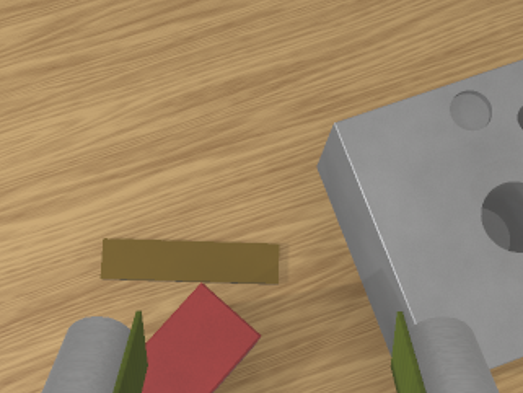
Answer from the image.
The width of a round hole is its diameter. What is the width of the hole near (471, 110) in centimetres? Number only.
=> 2.0
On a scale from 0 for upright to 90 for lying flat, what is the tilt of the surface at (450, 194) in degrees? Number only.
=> 90
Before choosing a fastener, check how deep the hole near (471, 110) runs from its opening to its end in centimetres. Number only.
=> 0.4
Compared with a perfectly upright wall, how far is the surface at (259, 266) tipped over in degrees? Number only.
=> 90
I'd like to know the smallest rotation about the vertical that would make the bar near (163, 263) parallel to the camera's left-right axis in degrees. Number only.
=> 1
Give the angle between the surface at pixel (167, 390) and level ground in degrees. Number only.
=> 0
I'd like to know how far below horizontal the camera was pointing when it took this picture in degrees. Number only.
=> 75
